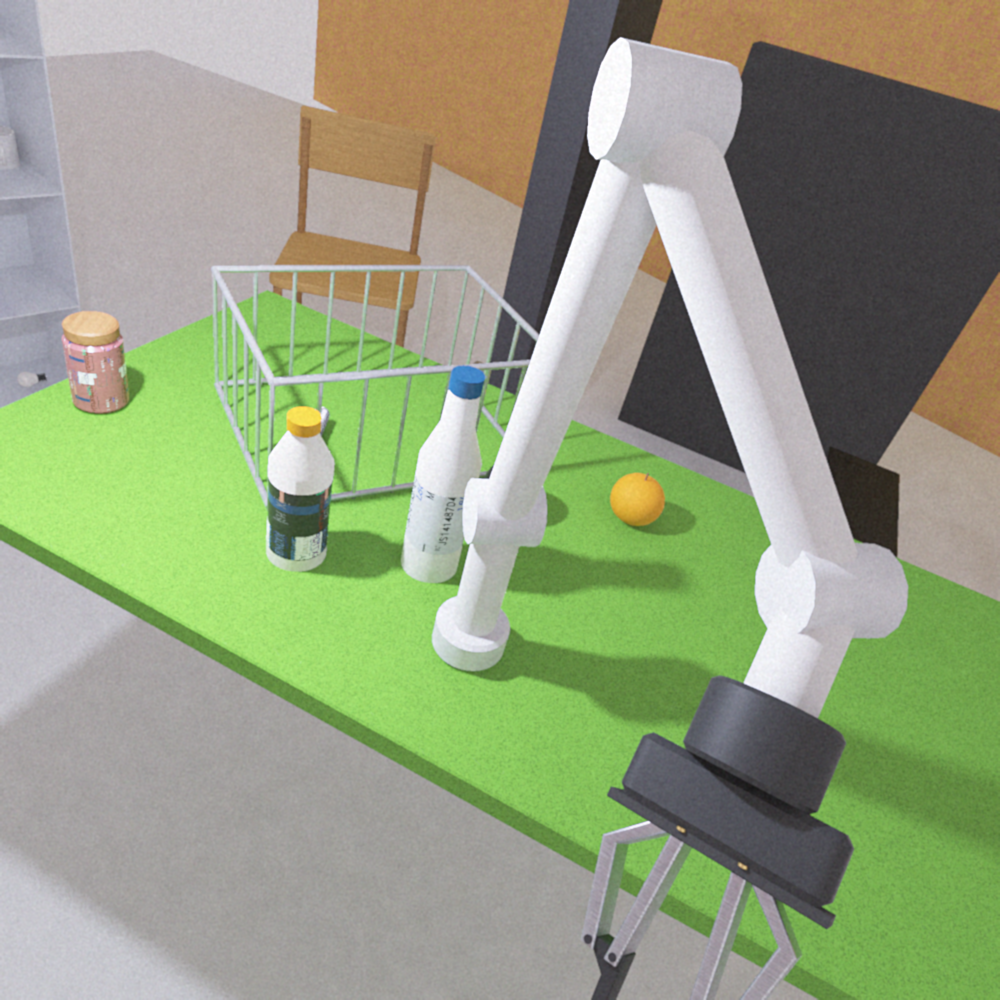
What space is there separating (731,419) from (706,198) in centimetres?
11.2

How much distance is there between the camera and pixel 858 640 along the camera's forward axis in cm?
85.8

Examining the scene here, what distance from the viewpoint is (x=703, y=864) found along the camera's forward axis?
60.9 cm

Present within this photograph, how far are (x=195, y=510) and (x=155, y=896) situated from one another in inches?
36.22

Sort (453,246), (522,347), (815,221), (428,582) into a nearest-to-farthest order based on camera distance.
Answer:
(428,582) → (522,347) → (815,221) → (453,246)

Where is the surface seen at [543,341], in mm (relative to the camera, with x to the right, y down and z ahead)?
(28, -101, 488)

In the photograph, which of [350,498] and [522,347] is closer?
[350,498]

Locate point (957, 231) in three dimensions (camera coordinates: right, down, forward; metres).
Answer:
(1.317, -0.773, 2.200)

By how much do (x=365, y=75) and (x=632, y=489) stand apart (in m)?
5.371

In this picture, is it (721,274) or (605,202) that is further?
(605,202)

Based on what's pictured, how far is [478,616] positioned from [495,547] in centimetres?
8.4

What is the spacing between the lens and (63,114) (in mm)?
4344

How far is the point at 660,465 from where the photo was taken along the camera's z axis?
3.462 feet

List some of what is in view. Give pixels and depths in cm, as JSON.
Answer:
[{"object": "bottle", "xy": [444, 483], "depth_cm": 70.8}]

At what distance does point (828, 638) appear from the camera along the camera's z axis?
0.401 meters

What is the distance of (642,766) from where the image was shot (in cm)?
41.7

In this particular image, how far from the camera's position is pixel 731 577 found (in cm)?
89.8

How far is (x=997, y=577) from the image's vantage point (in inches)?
105.07
